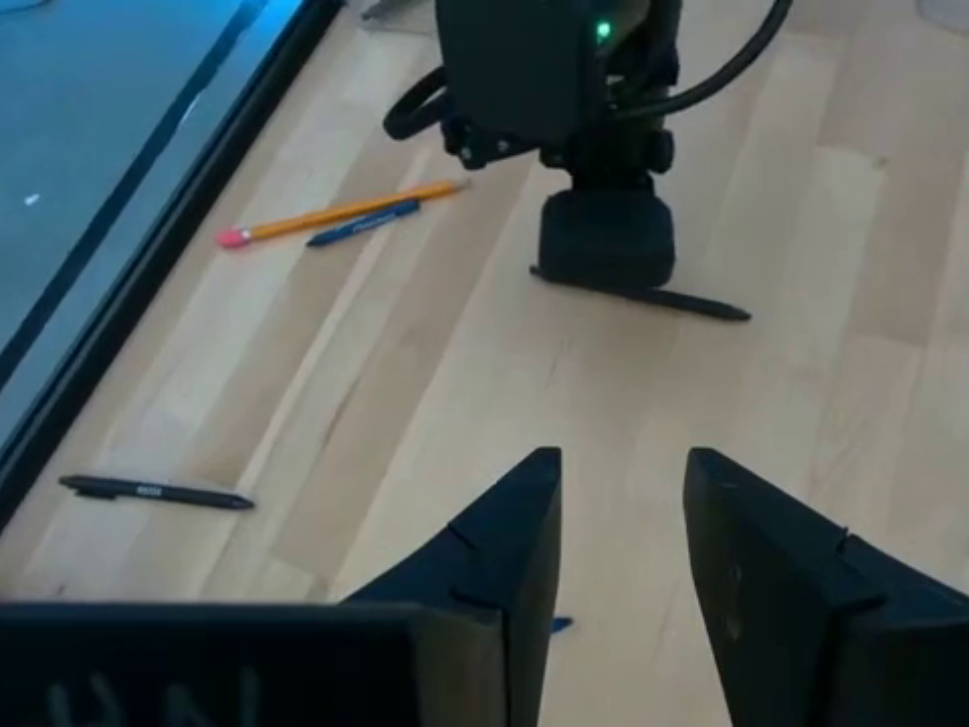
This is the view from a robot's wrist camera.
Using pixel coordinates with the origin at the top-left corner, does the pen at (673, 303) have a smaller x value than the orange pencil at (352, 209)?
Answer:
no
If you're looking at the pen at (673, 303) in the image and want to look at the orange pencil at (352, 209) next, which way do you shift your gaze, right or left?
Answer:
left
